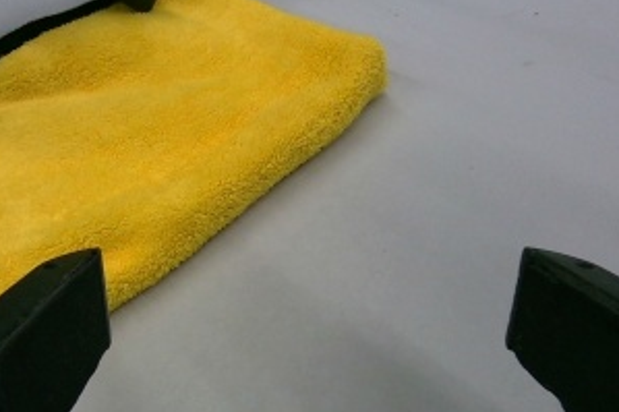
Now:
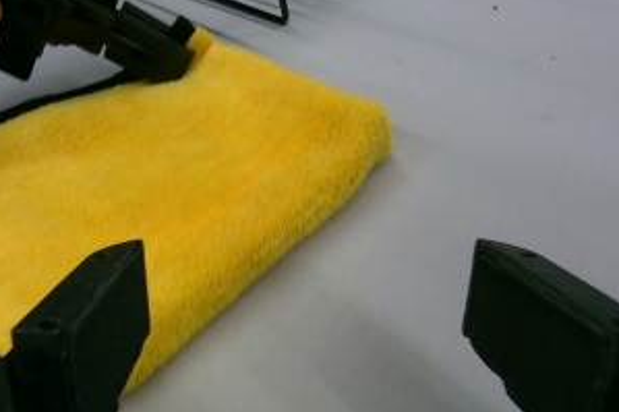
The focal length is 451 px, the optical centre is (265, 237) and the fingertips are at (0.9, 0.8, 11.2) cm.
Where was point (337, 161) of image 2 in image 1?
[338, 89]
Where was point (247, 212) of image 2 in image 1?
[255, 133]
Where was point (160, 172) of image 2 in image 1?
[171, 100]
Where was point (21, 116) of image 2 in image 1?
[26, 44]
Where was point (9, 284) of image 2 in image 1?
[29, 198]
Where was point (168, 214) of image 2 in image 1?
[180, 137]
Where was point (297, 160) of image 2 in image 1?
[300, 90]
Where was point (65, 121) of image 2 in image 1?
[73, 53]
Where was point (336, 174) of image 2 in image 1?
[336, 101]
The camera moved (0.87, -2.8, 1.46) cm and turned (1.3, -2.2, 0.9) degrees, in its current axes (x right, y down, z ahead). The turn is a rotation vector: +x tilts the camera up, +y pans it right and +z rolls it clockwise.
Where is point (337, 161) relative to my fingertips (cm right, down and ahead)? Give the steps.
In image 1: (338, 89)
Lens distortion: small
Without the rotation = (338, 89) rotated by (-1.3, 2.2, -0.9) degrees = (353, 98)
Disparity in y = 98 - 161 = -63 px
Pixels from centre = 98 - 237 = -139 px
Depth = (focal length × move down - pixels from centre × move ahead) / disparity = (451 × (-2.8) - (-139) × 1.46) / (-63) = (-1262.8 - (-202.94)) / (-63) = -1059.86 / (-63) = 16.8 cm
Right of the camera = (x - centre x) × depth / focal length = (337 - 265) × 16.8 / 451 = 2.7 cm
Down from the camera = (y - centre y) × depth / focal length = (161 - 237) × 16.8 / 451 = -2.8 cm
Offset = (right, down, depth) - fingertips = (2.7, -2.8, 16.8) - (0.9, 0.8, 11.2) = (1.8, -3.6, 5.6) cm
Would the fingertips close on that exact spot? no
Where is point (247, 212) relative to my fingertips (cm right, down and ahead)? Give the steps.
In image 1: (255, 133)
Lens distortion: small
Without the rotation = (255, 133) rotated by (-1.3, 2.2, -0.9) degrees = (271, 144)
Disparity in y = 144 - 212 = -68 px
Pixels from centre = 144 - 237 = -93 px
Depth = (focal length × move down - pixels from centre × move ahead) / disparity = (451 × (-2.8) - (-93) × 1.46) / (-68) = (-1262.8 - (-135.78)) / (-68) = -1127.02 / (-68) = 16.6 cm
Right of the camera = (x - centre x) × depth / focal length = (247 - 265) × 16.6 / 451 = -0.7 cm
Down from the camera = (y - centre y) × depth / focal length = (212 - 237) × 16.6 / 451 = -0.9 cm
Offset = (right, down, depth) - fingertips = (-0.7, -0.9, 16.6) - (0.9, 0.8, 11.2) = (-1.6, -1.7, 5.4) cm
Would the fingertips close on that exact spot? no
